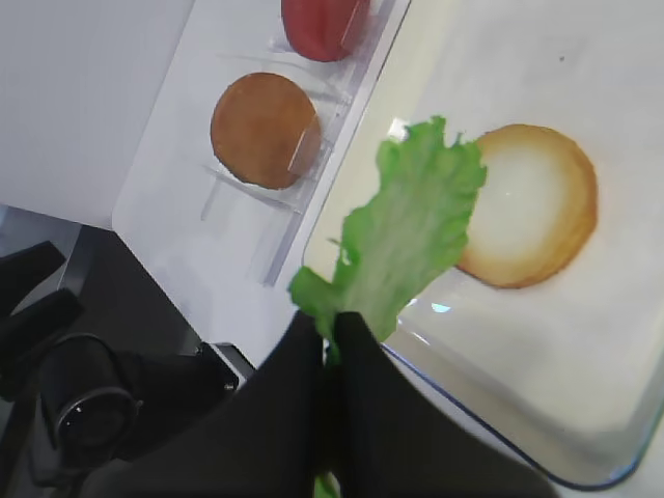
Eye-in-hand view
- range to the point at (7,285) (m): 0.36
- the point at (602,42)-the point at (376,349) closer to camera: point at (376,349)
- nearest pick (the point at (493,43), the point at (614,23)): point at (614,23)
- front-most of the point at (425,420), the point at (302,253): point at (425,420)
